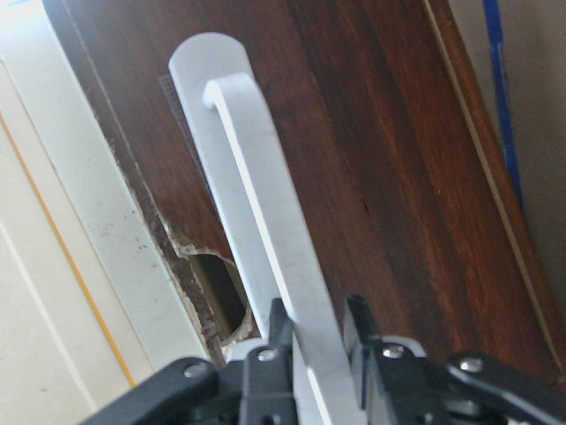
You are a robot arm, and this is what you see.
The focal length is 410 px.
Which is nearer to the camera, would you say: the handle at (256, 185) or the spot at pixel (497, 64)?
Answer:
handle at (256, 185)
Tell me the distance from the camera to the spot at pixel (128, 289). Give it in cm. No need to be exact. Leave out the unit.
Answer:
21
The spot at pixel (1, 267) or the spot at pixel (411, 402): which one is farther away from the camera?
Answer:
spot at pixel (1, 267)
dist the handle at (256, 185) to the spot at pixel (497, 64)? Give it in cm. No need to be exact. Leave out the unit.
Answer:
17
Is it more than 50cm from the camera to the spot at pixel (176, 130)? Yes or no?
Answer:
no
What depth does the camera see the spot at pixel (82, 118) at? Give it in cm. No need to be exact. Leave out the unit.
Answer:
20
